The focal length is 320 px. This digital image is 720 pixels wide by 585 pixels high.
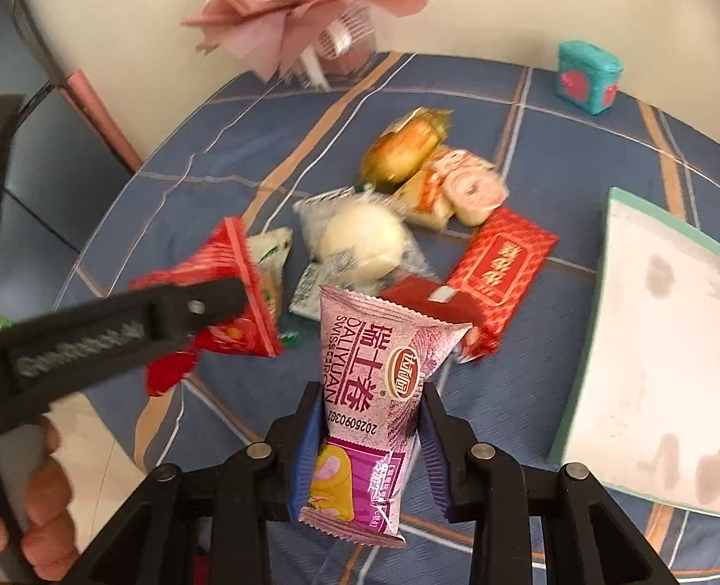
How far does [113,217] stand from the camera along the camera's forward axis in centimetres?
43.5

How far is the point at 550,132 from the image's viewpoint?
281mm

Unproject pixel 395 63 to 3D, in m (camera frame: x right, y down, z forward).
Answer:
(0.057, -0.385, 0.434)

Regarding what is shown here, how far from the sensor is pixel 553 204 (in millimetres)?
240

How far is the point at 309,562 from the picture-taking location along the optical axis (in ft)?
0.497

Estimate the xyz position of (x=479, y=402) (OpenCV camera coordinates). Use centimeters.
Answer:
(7.5, 6.9, 18.4)

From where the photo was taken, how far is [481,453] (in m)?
0.070

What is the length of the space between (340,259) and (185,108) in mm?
1025

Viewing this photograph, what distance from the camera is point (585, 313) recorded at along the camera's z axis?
0.192m

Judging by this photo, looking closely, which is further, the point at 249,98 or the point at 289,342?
the point at 249,98

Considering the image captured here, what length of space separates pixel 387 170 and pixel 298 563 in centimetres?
30.8

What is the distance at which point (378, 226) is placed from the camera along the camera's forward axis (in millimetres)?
203

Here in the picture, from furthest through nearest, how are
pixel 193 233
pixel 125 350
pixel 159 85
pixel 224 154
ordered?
pixel 159 85, pixel 224 154, pixel 193 233, pixel 125 350

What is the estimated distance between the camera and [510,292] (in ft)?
0.674

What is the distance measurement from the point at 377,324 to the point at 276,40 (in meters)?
0.415

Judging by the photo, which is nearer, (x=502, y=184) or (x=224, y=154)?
(x=502, y=184)

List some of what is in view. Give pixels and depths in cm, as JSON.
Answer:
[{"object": "pink Swiss-roll packet", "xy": [371, 398], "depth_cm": 10.1}]

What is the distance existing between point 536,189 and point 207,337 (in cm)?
28.4
